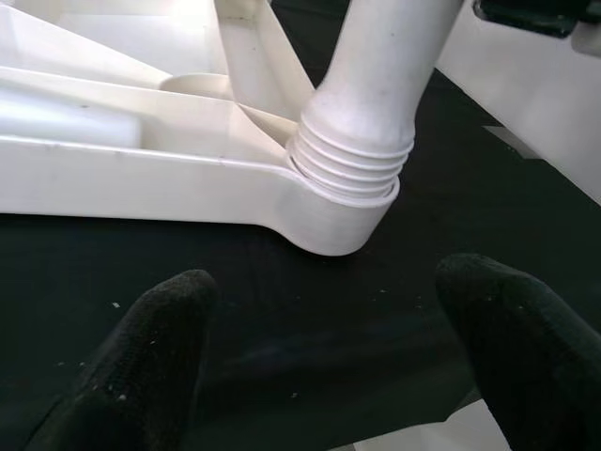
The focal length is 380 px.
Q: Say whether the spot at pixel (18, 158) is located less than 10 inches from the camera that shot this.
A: yes
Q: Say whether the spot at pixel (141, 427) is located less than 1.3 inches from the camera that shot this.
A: no
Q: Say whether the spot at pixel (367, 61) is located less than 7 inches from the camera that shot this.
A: yes
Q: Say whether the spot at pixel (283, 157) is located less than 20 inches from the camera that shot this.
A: yes
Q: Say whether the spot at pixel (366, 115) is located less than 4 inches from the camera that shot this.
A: no
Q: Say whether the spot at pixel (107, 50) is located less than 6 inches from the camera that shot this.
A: no
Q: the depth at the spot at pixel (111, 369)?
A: roughly 2.4 inches
